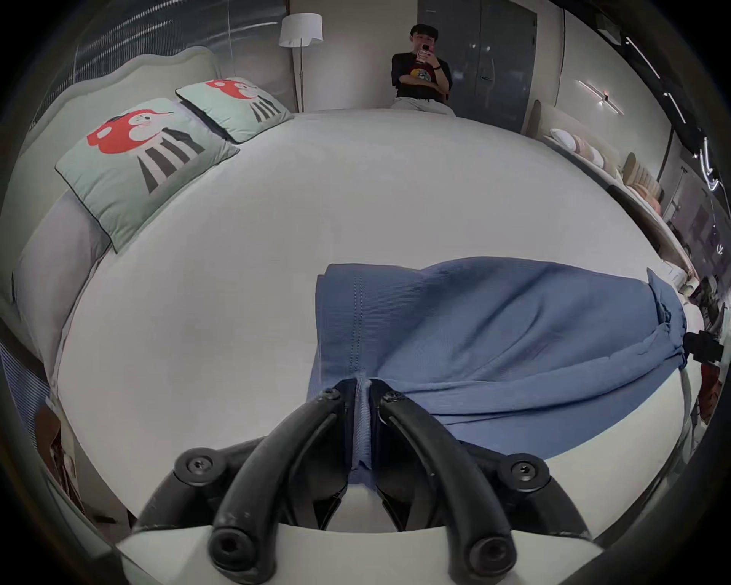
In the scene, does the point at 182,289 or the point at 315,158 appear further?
the point at 315,158

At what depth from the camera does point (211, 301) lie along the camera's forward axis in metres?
0.163

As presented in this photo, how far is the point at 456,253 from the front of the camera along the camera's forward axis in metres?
0.183

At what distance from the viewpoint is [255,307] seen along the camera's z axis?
0.160 m

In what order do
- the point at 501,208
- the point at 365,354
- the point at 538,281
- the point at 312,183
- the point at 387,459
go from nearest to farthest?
the point at 387,459
the point at 365,354
the point at 538,281
the point at 501,208
the point at 312,183

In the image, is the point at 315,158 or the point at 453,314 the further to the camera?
the point at 315,158

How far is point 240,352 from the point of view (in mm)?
138

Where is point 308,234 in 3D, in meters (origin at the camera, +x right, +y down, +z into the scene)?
(-0.058, -0.058, 0.208)

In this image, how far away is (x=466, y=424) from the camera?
0.106 m

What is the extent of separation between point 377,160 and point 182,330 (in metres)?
0.361

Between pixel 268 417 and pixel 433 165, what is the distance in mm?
396

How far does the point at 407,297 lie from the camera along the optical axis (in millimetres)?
136

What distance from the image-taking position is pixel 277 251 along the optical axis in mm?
195

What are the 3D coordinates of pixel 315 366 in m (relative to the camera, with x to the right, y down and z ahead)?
(-0.033, 0.048, 0.133)

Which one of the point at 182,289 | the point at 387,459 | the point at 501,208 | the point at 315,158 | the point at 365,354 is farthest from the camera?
the point at 315,158

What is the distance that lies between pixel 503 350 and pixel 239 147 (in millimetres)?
782

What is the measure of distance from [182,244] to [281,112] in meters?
0.840

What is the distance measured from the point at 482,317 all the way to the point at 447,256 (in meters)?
0.067

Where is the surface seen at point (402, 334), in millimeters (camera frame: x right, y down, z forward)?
(23, 27, 133)

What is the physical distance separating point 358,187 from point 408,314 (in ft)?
0.648

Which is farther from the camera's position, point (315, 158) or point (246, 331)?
point (315, 158)

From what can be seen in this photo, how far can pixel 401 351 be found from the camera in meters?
0.130

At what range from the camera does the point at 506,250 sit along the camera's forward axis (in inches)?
7.37
